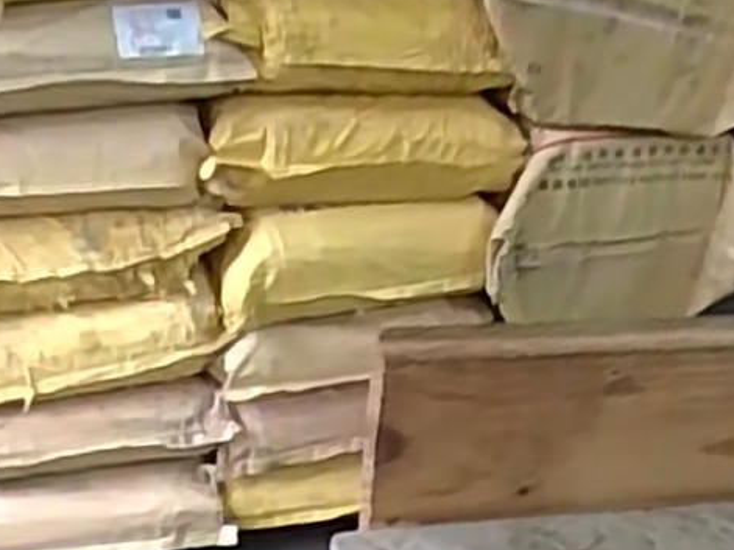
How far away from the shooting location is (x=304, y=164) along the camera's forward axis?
55.69 inches

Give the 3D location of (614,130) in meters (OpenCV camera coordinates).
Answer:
(0.325, -0.190, 1.471)

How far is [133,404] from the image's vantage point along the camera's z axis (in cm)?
145.6

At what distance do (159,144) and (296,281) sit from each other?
25.8 centimetres

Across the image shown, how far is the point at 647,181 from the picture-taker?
4.966 feet

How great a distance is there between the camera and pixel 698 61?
1.442 meters

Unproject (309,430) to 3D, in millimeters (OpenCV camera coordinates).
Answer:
(-80, 215, 1539)

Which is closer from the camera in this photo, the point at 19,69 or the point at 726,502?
the point at 726,502

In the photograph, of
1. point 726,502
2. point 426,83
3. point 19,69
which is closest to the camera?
point 726,502

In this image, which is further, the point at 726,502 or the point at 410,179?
the point at 410,179

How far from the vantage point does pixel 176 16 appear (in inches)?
51.50

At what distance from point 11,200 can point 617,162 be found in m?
0.778

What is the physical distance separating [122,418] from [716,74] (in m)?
0.893

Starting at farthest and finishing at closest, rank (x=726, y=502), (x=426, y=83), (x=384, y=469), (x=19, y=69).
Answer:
1. (x=426, y=83)
2. (x=19, y=69)
3. (x=726, y=502)
4. (x=384, y=469)

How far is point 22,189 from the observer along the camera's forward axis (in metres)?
1.322

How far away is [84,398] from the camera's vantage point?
1.433 meters

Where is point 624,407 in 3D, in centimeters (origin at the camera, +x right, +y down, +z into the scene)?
(12.0, 6.2, 52.6)

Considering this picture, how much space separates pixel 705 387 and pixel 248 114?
0.928 metres

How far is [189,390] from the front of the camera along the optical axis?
4.834 feet

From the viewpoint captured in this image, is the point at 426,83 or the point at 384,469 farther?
the point at 426,83

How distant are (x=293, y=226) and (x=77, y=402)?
14.13 inches

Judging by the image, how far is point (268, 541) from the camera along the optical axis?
1.557 metres

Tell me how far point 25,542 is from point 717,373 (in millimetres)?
1155
